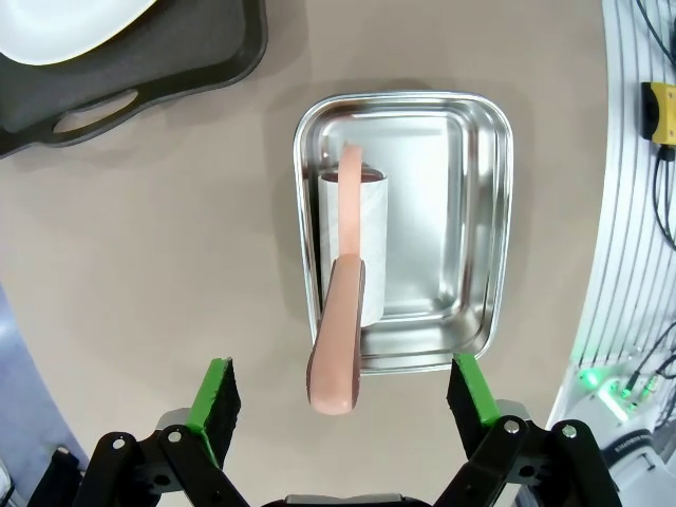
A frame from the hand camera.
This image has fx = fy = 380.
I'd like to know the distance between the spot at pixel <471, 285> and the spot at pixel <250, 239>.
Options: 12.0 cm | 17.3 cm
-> 17.3 cm
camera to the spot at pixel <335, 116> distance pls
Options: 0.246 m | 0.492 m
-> 0.246 m
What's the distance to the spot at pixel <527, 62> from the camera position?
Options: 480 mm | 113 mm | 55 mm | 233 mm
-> 233 mm
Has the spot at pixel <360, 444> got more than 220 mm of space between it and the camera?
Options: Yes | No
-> Yes
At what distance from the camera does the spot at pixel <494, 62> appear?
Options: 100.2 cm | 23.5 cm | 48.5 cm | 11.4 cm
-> 23.5 cm
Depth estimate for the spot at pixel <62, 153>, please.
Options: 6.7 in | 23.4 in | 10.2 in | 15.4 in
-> 10.2 in
